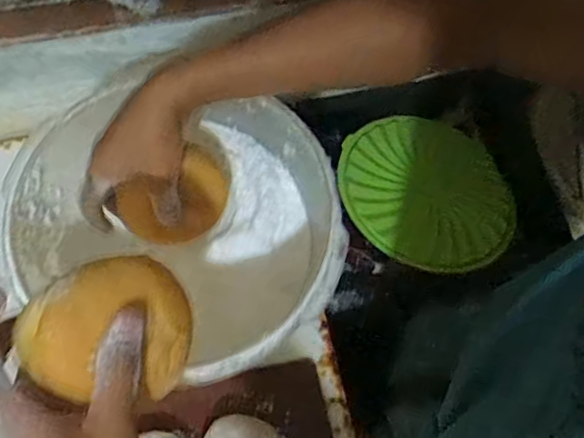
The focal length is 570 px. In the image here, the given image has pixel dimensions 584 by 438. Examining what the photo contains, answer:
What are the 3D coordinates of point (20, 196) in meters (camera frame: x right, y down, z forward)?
(-0.209, -0.017, 0.439)

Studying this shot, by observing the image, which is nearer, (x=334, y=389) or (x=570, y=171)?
(x=334, y=389)

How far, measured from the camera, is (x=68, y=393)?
276 millimetres

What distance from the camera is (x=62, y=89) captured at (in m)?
0.647

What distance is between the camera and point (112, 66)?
63.6 cm

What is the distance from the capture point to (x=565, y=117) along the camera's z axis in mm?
730

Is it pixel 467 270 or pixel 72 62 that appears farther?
pixel 467 270

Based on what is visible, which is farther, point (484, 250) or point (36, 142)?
point (484, 250)

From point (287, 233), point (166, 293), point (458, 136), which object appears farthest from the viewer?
point (458, 136)

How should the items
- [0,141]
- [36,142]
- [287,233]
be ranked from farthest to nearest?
1. [0,141]
2. [287,233]
3. [36,142]

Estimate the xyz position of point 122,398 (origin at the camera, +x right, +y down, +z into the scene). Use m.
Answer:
(-0.081, 0.086, 0.273)

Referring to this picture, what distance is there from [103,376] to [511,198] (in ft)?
2.215

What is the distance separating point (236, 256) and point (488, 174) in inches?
17.75

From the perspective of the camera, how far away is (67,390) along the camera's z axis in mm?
276

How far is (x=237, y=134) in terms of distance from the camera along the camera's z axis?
0.526 metres

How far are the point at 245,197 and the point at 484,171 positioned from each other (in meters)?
0.433

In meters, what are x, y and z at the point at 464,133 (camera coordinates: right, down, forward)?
(0.255, -0.127, 0.844)

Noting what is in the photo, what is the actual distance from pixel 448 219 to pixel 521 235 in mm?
124

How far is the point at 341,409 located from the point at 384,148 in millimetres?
358

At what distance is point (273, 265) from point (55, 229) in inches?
7.75

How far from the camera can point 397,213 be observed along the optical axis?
74.6 centimetres

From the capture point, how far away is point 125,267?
1.006 feet

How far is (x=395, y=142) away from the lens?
0.803 metres
